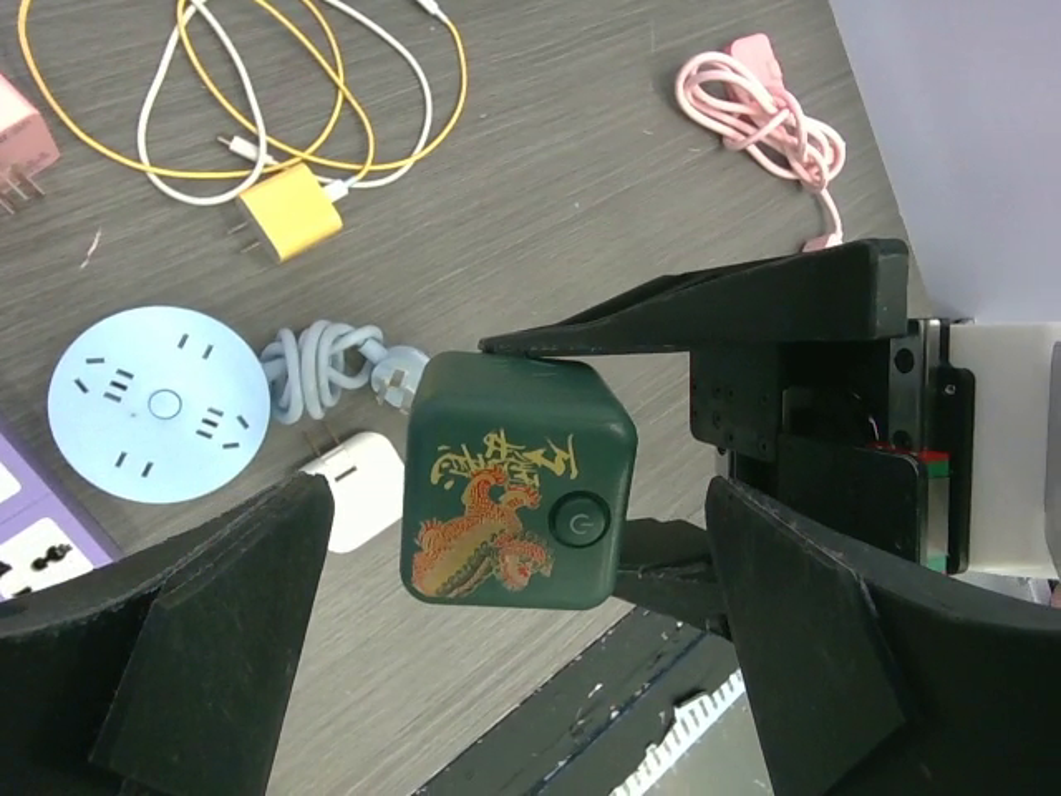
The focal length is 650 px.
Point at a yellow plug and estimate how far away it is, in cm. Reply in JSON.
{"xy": [289, 208], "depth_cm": 36.1}
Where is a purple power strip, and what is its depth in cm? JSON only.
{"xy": [53, 543], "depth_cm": 30.1}
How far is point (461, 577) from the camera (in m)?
0.162
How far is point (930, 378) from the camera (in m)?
0.166
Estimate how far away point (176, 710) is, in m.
0.082
